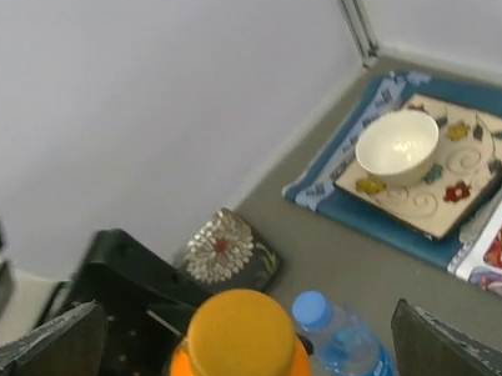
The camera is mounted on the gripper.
- Relative to the large bottle at (349, 347), is a leftward gripper move in the camera view a move away from or toward it?
- away from
- Suppose the frame were flipped horizontally; would the orange bottle at (240, 372) then be rightward of the large bottle at (349, 347)?
- yes
- Sorting objects by depth in ascending order, with depth measured from the camera, which comes last, the orange bottle at (240, 372) or the large bottle at (349, 347)?
- the large bottle
